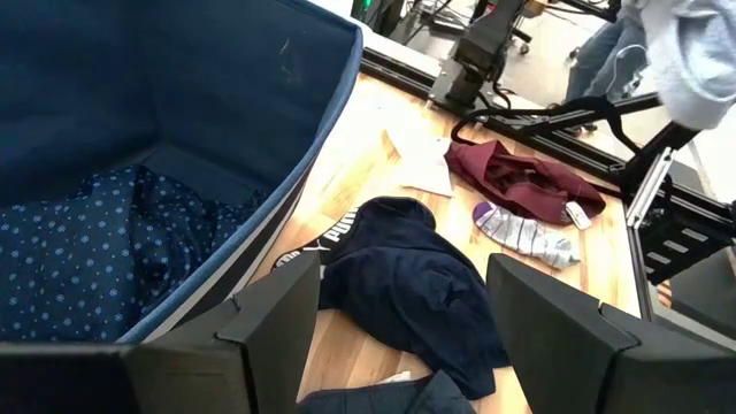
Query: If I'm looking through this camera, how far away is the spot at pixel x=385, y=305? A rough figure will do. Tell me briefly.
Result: About 418 millimetres from the camera.
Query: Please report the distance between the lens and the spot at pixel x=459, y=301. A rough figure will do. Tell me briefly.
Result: 448 millimetres, roughly.
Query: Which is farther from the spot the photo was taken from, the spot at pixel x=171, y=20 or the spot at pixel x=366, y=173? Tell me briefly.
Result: The spot at pixel x=366, y=173 is more distant.
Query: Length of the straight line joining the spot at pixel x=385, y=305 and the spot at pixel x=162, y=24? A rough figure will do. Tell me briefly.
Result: Approximately 381 millimetres.
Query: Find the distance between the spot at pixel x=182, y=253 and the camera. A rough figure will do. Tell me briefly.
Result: It's 365 millimetres away.
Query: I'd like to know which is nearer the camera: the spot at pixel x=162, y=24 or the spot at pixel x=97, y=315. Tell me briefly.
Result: The spot at pixel x=97, y=315.
